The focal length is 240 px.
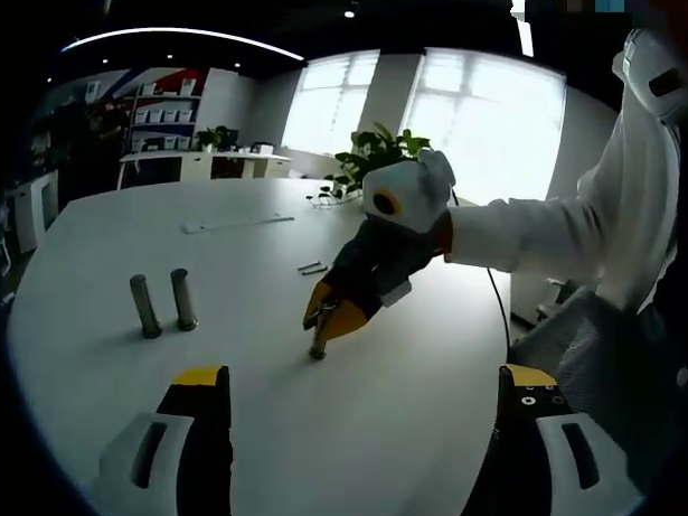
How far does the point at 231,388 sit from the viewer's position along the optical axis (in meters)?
0.17

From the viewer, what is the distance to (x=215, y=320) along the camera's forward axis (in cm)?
23.5

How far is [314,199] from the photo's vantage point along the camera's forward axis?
87.8 centimetres

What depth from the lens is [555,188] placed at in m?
1.56

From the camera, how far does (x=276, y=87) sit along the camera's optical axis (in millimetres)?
3903

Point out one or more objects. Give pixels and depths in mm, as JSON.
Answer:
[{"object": "cotter pins", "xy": [314, 271], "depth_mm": 391}]

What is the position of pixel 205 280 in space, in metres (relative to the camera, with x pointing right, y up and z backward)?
(-0.197, -0.030, -0.294)

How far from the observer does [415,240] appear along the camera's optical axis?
21.4 centimetres

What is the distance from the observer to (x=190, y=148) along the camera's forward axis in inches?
137.32

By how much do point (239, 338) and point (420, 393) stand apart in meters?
0.20

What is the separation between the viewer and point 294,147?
3848mm

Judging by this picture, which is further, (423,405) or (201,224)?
(201,224)

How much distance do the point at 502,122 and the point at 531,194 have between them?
82.1cm

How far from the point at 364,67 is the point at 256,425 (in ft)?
12.96

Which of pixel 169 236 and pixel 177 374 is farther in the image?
pixel 169 236

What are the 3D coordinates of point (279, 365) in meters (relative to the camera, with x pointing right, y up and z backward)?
(-0.064, -0.103, -0.207)

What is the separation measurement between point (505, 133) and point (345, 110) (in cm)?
226.5

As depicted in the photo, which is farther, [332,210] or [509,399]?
[332,210]
